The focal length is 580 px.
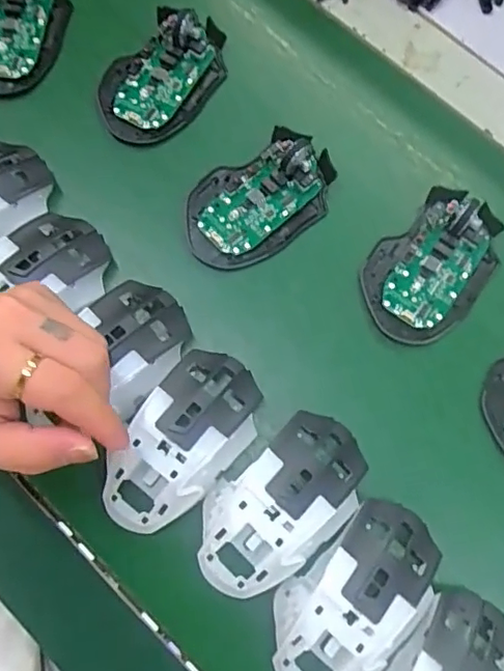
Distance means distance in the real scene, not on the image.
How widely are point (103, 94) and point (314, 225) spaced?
18.7 cm

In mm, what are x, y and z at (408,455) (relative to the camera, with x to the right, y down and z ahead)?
(99, 76, 374)

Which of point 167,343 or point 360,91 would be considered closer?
point 167,343

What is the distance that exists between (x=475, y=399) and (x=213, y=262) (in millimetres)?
197

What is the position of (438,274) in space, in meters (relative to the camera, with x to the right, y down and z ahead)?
(0.127, -0.042, 0.399)

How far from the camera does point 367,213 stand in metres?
0.414

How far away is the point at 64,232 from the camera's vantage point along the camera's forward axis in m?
0.387

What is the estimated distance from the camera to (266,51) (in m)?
0.441

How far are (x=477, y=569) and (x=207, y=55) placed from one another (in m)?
0.400

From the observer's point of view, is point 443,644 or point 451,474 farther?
point 451,474

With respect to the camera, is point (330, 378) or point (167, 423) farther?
point (330, 378)

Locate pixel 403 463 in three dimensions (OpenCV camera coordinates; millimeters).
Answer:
(95, 80, 373)

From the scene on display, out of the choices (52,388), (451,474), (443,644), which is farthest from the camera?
(451,474)

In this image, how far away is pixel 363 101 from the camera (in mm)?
435

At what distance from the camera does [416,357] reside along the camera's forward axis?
1.286 feet

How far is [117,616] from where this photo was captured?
1.169ft

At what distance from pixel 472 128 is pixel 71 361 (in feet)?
1.113

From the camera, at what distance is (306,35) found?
0.454 m

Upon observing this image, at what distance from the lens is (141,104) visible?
0.419 metres

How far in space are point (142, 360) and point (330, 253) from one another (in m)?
0.150

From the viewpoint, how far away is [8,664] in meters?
0.362

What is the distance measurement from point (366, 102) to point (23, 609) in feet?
1.352

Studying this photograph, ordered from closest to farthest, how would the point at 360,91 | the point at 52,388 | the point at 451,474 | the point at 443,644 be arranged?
the point at 52,388 → the point at 443,644 → the point at 451,474 → the point at 360,91
